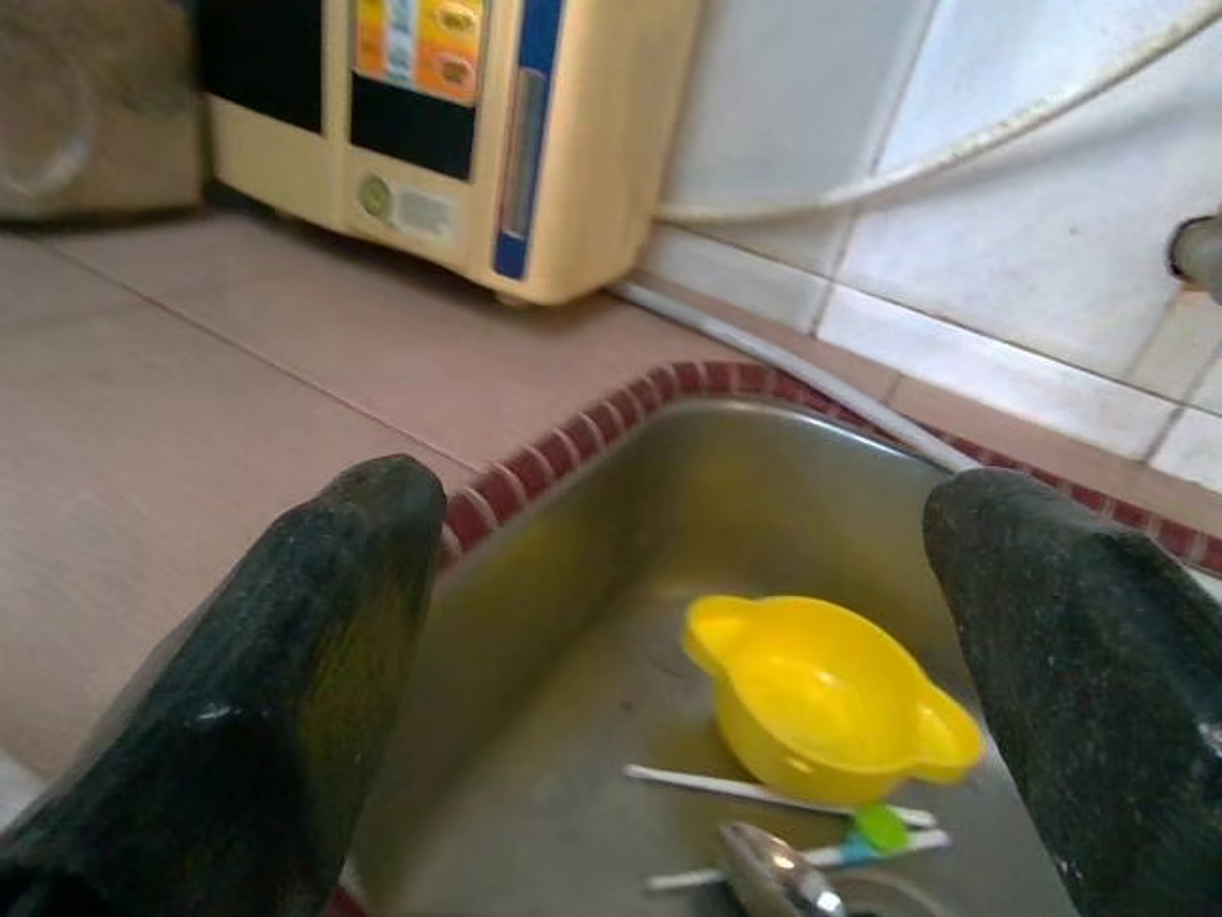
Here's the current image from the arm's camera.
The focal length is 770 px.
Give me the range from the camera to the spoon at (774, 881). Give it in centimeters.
31.2 centimeters
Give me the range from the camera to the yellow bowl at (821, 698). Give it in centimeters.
37.0 centimeters
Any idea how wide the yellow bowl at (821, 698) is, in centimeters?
12.3 centimeters
